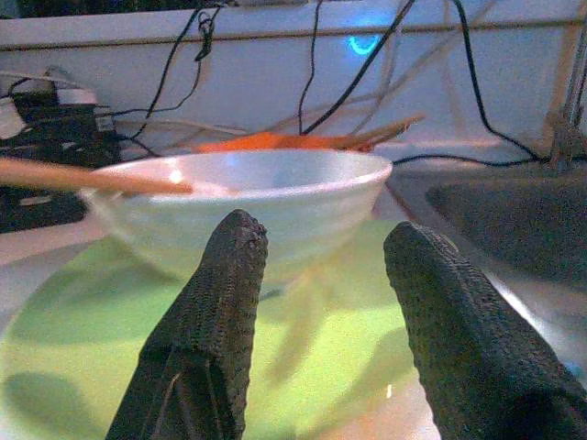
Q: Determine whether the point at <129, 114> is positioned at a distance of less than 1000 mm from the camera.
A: Yep
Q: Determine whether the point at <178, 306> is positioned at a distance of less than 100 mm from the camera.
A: Yep
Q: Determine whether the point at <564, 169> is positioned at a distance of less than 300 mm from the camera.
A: Nope
